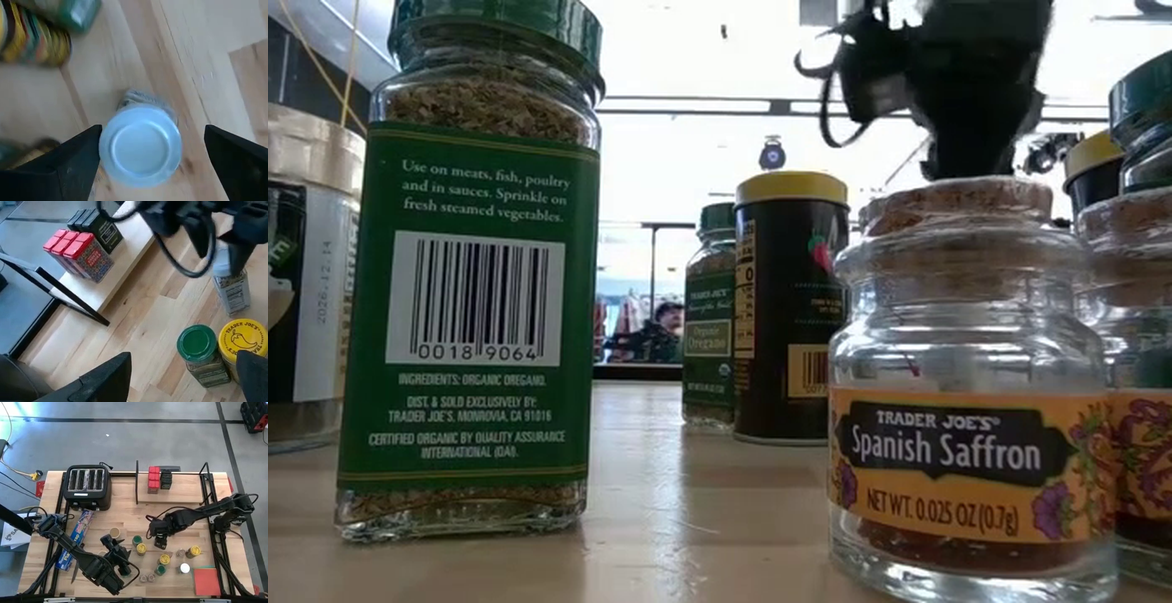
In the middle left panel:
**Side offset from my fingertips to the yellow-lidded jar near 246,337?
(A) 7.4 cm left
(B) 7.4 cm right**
B

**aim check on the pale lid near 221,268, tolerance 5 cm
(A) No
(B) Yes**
A

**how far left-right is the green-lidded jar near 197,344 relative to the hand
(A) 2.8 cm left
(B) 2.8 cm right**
B

